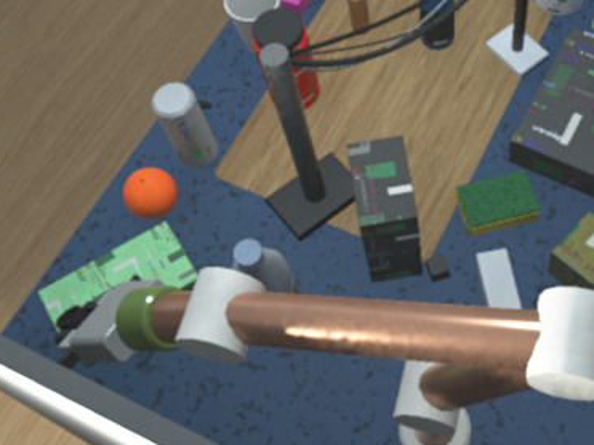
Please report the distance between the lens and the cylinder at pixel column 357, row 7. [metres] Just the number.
1.3
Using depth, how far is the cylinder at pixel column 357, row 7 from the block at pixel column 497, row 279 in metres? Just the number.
0.4
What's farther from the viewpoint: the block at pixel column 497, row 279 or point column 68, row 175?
point column 68, row 175
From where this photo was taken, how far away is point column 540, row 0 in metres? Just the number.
1.3
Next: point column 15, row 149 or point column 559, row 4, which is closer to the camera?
point column 559, row 4
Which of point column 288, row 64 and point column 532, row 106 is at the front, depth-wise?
point column 288, row 64
